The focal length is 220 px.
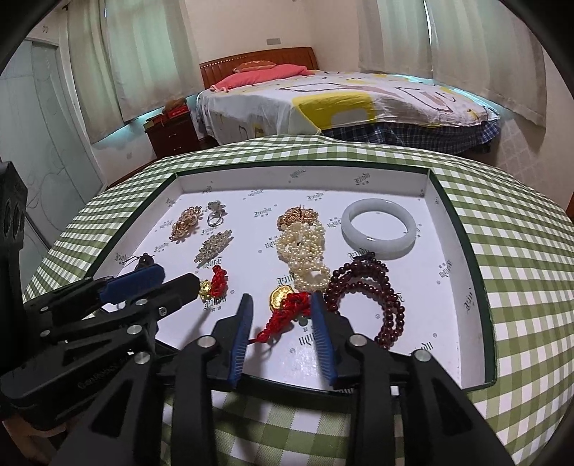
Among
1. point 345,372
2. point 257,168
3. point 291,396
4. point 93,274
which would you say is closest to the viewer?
point 345,372

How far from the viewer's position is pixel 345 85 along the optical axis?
0.569 meters

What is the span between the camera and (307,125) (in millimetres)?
415

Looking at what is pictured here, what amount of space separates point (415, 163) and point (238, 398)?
334mm

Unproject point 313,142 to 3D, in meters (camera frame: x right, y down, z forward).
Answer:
(0.061, -0.196, 0.383)

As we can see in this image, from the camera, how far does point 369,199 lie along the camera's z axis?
199 millimetres

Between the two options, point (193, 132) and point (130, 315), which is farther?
point (193, 132)

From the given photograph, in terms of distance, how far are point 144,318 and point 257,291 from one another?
0.088 metres

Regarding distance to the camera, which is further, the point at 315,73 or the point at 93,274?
the point at 315,73

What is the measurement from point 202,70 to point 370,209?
8.060 ft

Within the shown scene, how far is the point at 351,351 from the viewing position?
0.071m

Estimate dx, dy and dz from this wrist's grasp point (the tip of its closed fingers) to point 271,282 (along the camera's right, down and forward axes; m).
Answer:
(-0.008, -0.009, 0.035)

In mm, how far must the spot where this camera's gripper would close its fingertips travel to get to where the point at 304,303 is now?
16

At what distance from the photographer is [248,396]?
108 millimetres

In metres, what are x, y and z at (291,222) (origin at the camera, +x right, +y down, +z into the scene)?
(0.010, -0.022, 0.201)

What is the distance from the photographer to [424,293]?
0.433 feet

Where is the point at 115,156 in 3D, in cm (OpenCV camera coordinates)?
(-183.3, -99.4, 177.2)

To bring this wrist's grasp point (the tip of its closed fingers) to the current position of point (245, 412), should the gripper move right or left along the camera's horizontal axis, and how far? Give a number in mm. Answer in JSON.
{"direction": "left", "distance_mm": 22}

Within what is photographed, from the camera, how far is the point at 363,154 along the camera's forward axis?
10.93 inches

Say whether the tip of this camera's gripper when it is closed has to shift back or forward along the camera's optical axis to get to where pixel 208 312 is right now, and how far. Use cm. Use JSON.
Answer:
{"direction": "forward", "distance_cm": 2.5}

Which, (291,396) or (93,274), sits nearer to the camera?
(291,396)

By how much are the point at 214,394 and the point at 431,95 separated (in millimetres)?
1191

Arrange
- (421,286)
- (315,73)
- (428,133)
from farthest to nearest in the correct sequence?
(315,73), (428,133), (421,286)

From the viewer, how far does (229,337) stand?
8.2cm

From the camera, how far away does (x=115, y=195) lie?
39.3 cm

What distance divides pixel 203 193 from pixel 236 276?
16.4 centimetres

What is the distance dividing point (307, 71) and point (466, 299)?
232.2 cm
